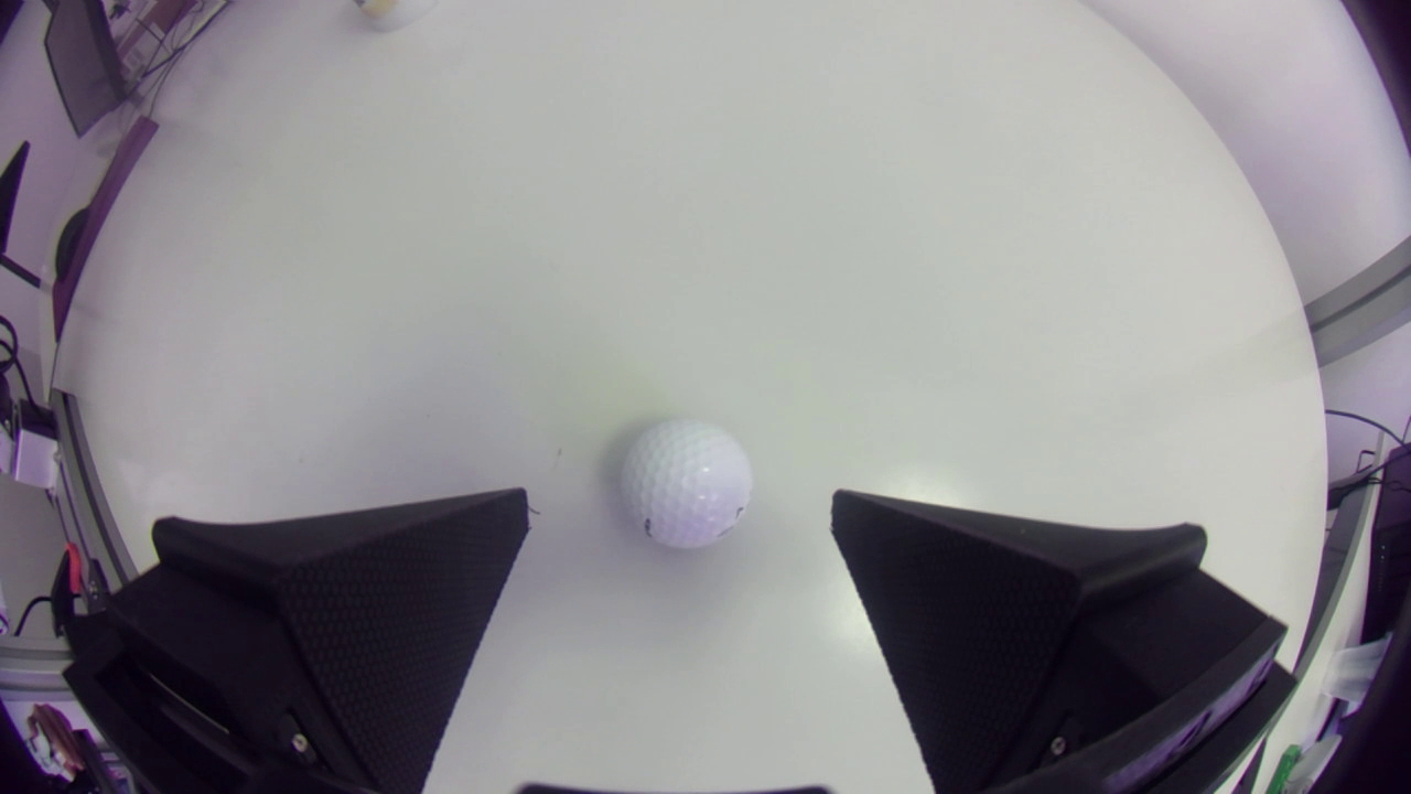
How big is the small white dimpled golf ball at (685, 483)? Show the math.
Real span ≈ 4.2 cm
Edges: (624, 453), (743, 512)
Span in the image = sqrt((743 - 624)^2 + (512 - 453)^2) = 133 px
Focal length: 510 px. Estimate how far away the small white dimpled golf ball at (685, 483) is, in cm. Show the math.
Distance from the camera = focal length * real span / span in the image = 510 * 4.2 / 133 = 16.1 cm
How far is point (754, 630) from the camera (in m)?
0.173
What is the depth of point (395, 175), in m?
0.237
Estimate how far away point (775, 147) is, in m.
0.228
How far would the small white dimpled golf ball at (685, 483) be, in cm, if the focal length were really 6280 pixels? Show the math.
Distance from the camera = focal length * real span / span in the image = 6280 * 4.2 / 133 = 198.3 cm
